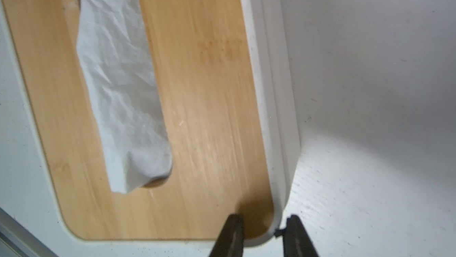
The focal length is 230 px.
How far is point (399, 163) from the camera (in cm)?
15.0
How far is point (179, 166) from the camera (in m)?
0.099
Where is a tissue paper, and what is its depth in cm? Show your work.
Position in the image: (112, 41)
Edges: (77, 53), (147, 38)
Size in the image = sqrt((147 - 77)^2 + (53 - 38)^2) = 72 px
Real size: about 3.0 cm
Depth = focal length * real size / size in the image = 230 * 3.0 / 72 = 9.6 cm
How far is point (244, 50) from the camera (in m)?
0.086
